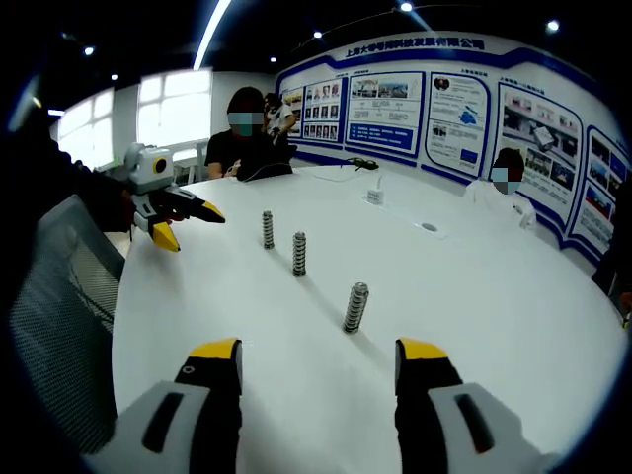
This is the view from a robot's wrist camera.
Q: Guess how far the surface at 345,117 is from the lens. Round it.
A: 256 cm
Q: Check whether the distance from the camera to the surface at 320,207 is below 20 cm.
A: no
Q: What distance is the surface at 421,328 from the camera at? Round it.
A: 19 cm
Q: How far does the camera sit from the surface at 311,286? Round it.
A: 25 cm
Q: Tell me how far into the scene the surface at 315,292 sits, measured from the camera. Round it.
A: 24 cm
Q: What's the distance to the surface at 271,183 from the camera position? Round it.
A: 66 cm
Q: Estimate the distance between the camera and the surface at 383,143. Round it.
A: 223 cm
Q: Length of the straight line joining the surface at 421,328 and the surface at 320,207? Round it.
A: 35 cm
